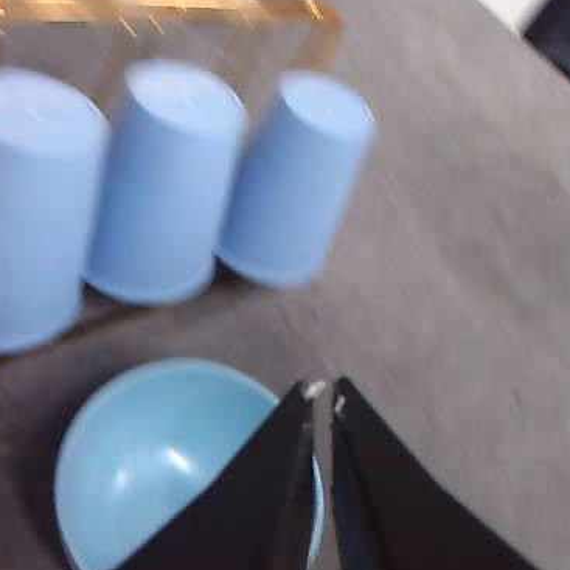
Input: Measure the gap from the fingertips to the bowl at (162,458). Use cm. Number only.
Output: 26
